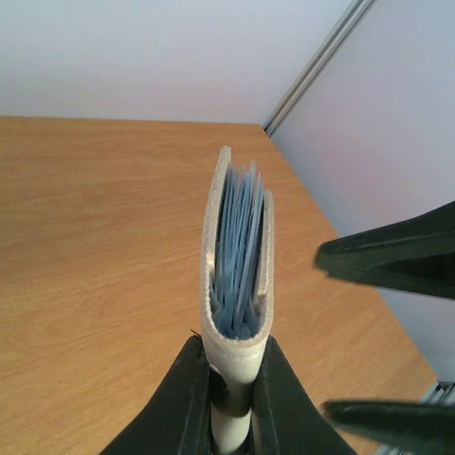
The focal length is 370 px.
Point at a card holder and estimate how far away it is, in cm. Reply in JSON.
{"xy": [237, 256], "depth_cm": 8.6}
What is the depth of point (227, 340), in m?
0.069
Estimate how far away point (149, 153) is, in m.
0.694
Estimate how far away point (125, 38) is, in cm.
57.8
